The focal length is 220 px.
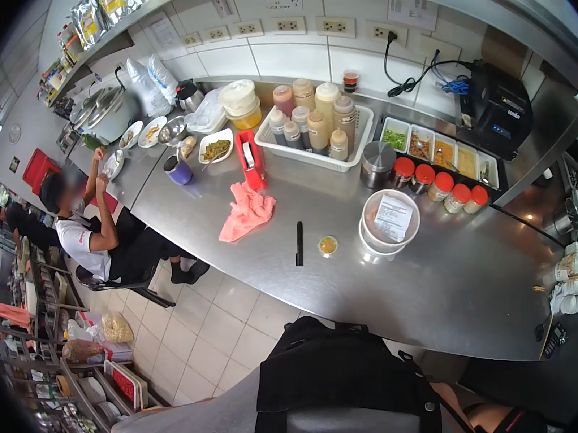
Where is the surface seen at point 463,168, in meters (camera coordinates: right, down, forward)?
(0.557, -0.154, 0.537)

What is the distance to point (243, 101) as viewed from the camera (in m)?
0.720

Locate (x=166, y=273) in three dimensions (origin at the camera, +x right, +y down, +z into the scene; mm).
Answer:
(-1049, 482, 1648)

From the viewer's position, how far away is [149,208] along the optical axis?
0.825 metres

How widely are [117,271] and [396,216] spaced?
1.491 meters

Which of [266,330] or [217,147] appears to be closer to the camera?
[217,147]

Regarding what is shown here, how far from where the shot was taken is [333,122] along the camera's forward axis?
2.010ft

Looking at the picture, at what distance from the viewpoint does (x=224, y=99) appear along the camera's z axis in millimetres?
732

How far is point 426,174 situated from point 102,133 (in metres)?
1.850

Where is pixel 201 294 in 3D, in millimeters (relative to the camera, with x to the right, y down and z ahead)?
(-688, 600, 1557)

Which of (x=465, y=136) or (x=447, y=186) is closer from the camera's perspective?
(x=465, y=136)

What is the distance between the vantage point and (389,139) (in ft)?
2.242

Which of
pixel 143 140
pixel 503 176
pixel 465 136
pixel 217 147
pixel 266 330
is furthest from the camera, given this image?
pixel 266 330

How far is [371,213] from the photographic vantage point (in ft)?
1.571

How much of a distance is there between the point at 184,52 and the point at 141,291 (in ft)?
4.739

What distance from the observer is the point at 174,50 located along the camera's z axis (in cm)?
74.4

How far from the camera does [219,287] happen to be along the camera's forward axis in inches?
61.51

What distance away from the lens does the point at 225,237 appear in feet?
2.256

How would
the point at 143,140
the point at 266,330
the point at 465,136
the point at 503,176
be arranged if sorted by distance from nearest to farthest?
the point at 465,136 < the point at 503,176 < the point at 143,140 < the point at 266,330

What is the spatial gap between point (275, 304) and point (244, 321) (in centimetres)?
25.9

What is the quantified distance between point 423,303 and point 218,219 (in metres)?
0.711

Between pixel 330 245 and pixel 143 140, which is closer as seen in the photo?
pixel 330 245

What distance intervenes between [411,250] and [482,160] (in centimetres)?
42.8
